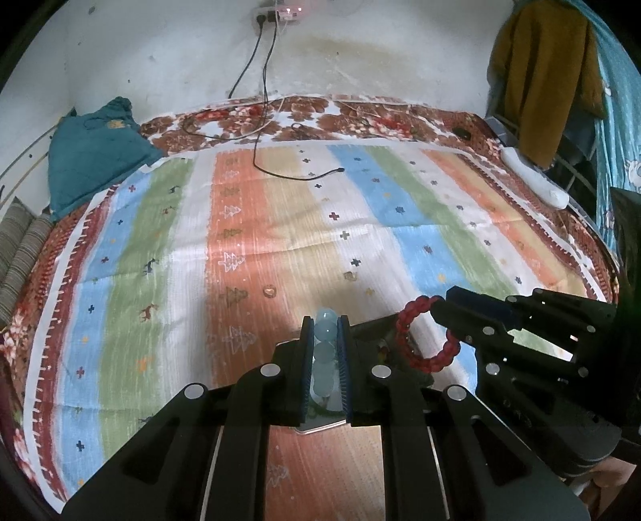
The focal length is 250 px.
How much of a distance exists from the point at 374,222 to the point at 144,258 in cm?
42.0

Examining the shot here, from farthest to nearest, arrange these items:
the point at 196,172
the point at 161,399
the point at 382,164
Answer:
1. the point at 382,164
2. the point at 196,172
3. the point at 161,399

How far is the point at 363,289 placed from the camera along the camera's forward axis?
1.157ft

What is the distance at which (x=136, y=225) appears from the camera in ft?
1.287

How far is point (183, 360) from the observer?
24.6 cm

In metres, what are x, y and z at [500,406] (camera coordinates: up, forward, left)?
(-0.057, 0.068, -0.071)

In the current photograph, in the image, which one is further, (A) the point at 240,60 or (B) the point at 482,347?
(A) the point at 240,60

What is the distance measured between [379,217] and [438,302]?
1.105 ft

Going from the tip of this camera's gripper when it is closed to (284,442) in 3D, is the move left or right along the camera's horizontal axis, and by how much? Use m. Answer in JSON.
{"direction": "left", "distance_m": 0.042}

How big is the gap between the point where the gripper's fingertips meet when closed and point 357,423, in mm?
70

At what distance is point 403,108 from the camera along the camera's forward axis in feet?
2.952

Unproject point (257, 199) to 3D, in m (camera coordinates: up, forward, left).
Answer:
(0.128, 0.465, 0.134)

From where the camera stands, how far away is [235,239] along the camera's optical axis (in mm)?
389

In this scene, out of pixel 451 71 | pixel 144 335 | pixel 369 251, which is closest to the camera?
pixel 144 335

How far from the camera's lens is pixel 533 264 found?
433 mm

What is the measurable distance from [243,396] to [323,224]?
1.260 feet

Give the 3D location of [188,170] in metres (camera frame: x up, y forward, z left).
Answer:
(0.237, 0.521, 0.345)

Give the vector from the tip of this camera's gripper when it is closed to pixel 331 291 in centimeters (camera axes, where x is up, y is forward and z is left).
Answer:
(-0.4, 21.6, -1.0)

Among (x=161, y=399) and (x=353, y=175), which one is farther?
(x=353, y=175)

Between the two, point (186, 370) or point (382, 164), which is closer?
point (186, 370)

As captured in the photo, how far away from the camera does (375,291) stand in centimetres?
35.1

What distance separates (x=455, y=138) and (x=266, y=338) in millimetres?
1068

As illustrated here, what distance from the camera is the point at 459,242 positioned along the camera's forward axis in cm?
44.3

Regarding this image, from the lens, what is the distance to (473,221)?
0.503 meters

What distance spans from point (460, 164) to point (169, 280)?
2.956 feet

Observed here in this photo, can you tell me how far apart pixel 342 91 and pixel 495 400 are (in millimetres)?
1109

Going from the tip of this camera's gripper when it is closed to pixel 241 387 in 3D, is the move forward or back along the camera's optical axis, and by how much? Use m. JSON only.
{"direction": "back", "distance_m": 0.063}
